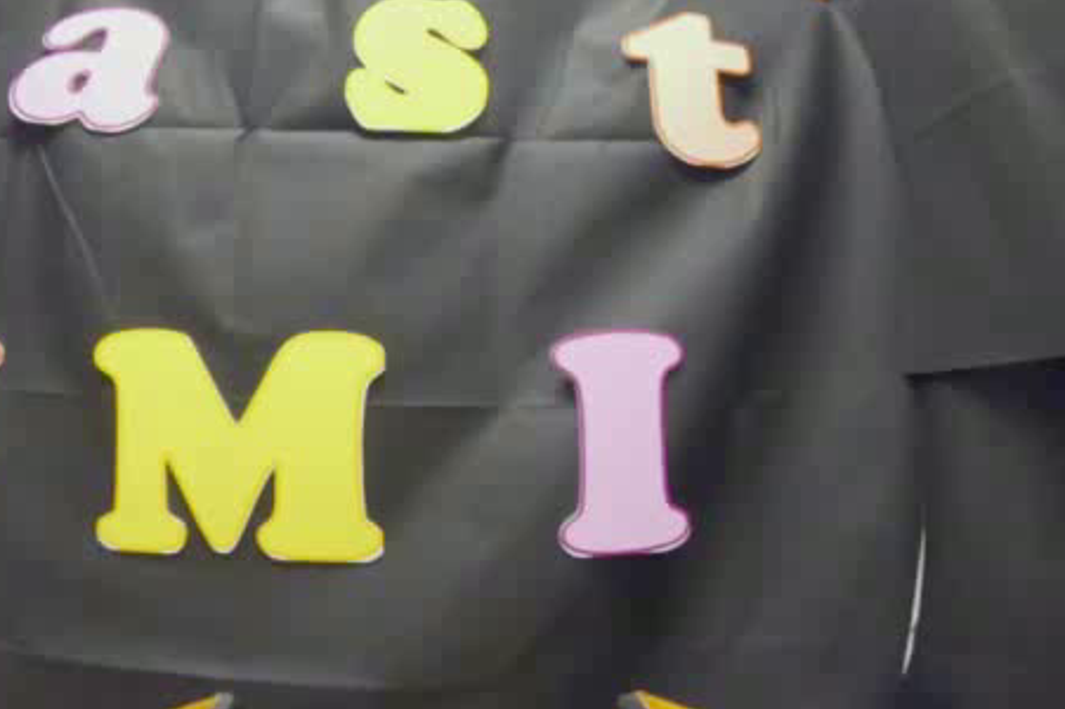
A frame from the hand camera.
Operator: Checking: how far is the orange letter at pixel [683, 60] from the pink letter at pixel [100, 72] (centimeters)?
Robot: 80.8 centimetres
